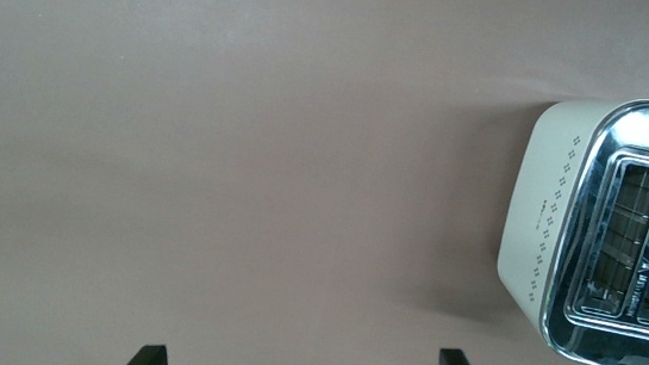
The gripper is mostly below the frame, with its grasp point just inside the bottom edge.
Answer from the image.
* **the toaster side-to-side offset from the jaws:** 27.2 cm right
